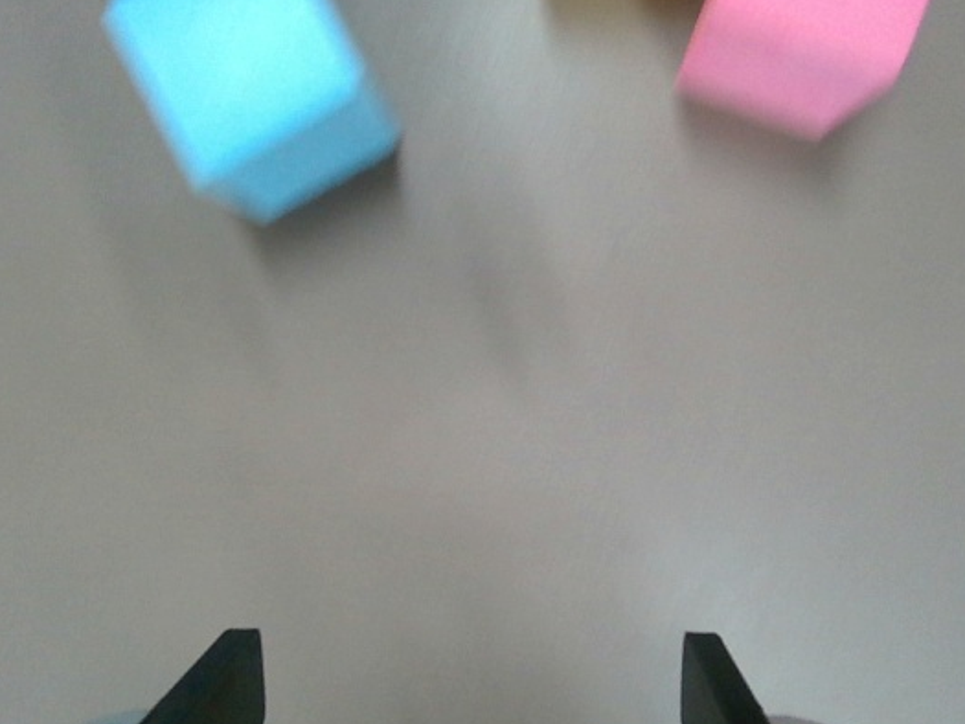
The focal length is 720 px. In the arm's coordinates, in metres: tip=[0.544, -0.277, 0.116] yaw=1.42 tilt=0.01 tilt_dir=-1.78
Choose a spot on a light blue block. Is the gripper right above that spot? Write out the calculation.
Light blue block: at (236, 46)
Where the gripper would land: (494, 530)
Error right in the picture ≈ -0.072 m
Error up in the picture ≈ 0.166 m
Picture right, in the arm's axes = (cos(yaw), sin(yaw)) = (cos(1.42), sin(1.42)) = (0.150, 0.989)
Picture up, in the arm's axes = (-sin(yaw), cos(yaw)) = (-0.989, 0.150)
Move = error right × picture right + error up × picture up = -0.072 × (0.150, 0.989) + 0.166 × (-0.989, 0.150) = (-0.175, -0.046) m
Target = tip + move = (0.544, -0.277) + (-0.175, -0.046) = (0.369, -0.323) m
Length of the move = √((-0.175)² + (-0.046)²) = 0.181 m
Lined up (within 0.02 m)? 0.181 ≥ 0.02, so no
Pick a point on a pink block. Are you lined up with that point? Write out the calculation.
Pink block: at (802, 37)
Where the gripper would land: (494, 530)
Error right in the picture ≈ 0.098 m
Error up in the picture ≈ 0.164 m
Picture right, in the arm's axes = (cos(yaw), sin(yaw)) = (cos(1.42), sin(1.42)) = (0.150, 0.989)
Picture up, in the arm's axes = (-sin(yaw), cos(yaw)) = (-0.989, 0.150)
Move = error right × picture right + error up × picture up = 0.098 × (0.150, 0.989) + 0.164 × (-0.989, 0.150) = (-0.147, 0.122) m
Target = tip + move = (0.544, -0.277) + (-0.147, 0.122) = (0.397, -0.155) m
Length of the move = √((-0.147)² + 0.122²) = 0.191 m
Lined up (within 0.02 m)? 0.191 ≥ 0.02, so no
